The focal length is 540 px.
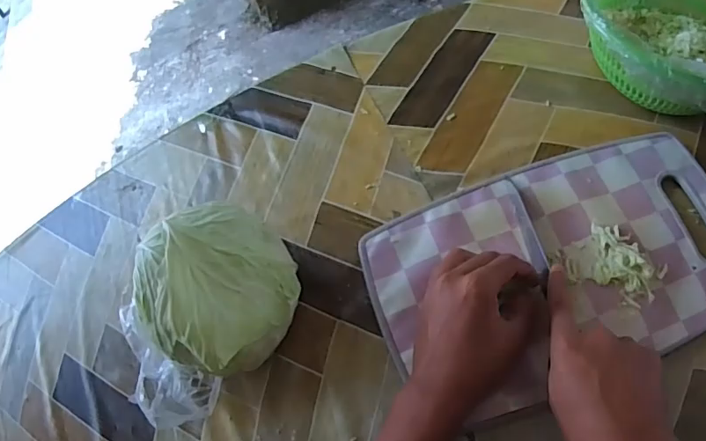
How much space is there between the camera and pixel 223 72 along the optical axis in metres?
2.204

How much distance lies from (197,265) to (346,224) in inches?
6.37

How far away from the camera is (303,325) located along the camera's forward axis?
1.640ft

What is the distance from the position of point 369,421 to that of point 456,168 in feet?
0.861

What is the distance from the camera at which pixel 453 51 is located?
0.624 m

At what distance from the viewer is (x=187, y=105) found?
2163mm

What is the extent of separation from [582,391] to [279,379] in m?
0.273

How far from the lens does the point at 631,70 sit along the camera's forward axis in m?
0.459

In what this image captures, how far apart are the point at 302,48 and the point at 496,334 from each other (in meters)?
1.993

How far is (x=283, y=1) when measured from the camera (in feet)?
6.853

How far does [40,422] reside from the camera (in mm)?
516

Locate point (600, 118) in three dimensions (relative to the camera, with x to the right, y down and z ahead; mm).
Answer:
(263, -121, 546)

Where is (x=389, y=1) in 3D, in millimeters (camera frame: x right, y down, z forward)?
(106, -959, 2251)

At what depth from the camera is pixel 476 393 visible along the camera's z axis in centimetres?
39.2

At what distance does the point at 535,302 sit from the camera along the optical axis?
1.417 ft

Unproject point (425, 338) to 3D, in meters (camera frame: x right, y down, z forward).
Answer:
(0.055, 0.090, 0.407)

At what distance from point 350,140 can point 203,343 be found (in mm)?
272
